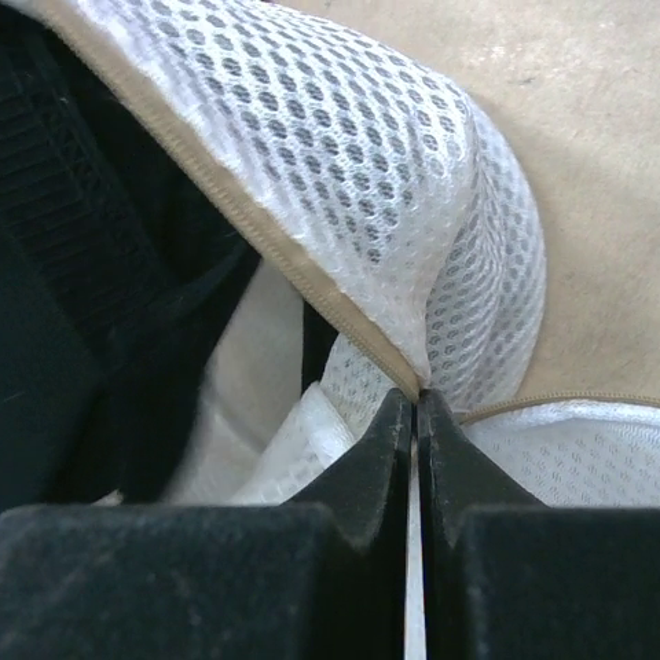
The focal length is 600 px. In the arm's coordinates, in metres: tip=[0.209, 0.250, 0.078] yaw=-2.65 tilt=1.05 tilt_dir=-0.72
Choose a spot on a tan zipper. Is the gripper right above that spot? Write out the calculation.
Tan zipper: at (132, 88)
Where the gripper would land: (486, 395)
Gap right in the image: about -0.009 m
Gap up in the image: about 0.053 m
Image right, in the arm's axes = (cos(yaw), sin(yaw)) = (cos(-2.65), sin(-2.65)) = (-0.882, -0.472)
Image up, in the arm's axes = (-sin(yaw), cos(yaw)) = (0.472, -0.882)
Move = gap right * image right + gap up * image up = -0.009 * (-0.882, -0.472) + 0.053 * (0.472, -0.882) = (0.033, -0.042) m
Target = tip + move = (0.209, 0.250) + (0.033, -0.042) = (0.242, 0.208) m
Length of the move = sqrt(0.033^2 + (-0.042)^2) = 0.053 m
Lined up (within 0.02 m)? 0.053 >= 0.02, so no
